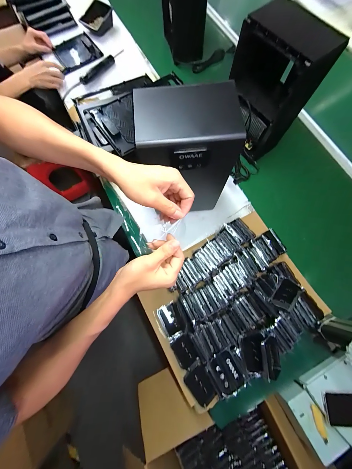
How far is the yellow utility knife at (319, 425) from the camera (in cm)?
48.4
